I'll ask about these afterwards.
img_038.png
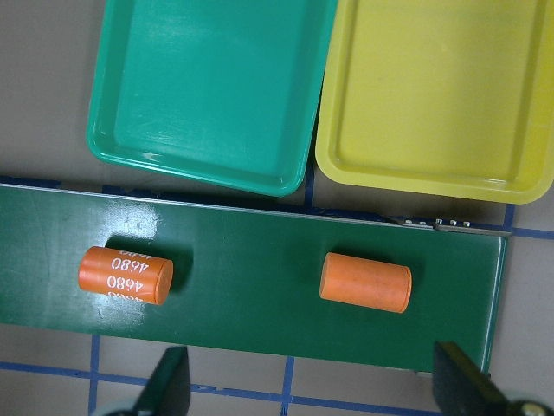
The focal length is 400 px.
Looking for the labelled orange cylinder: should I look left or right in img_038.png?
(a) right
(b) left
(a) right

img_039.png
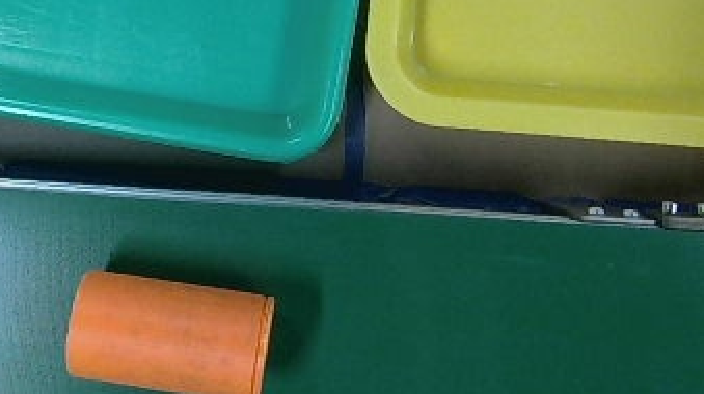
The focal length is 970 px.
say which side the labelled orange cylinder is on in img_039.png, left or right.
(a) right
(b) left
(b) left

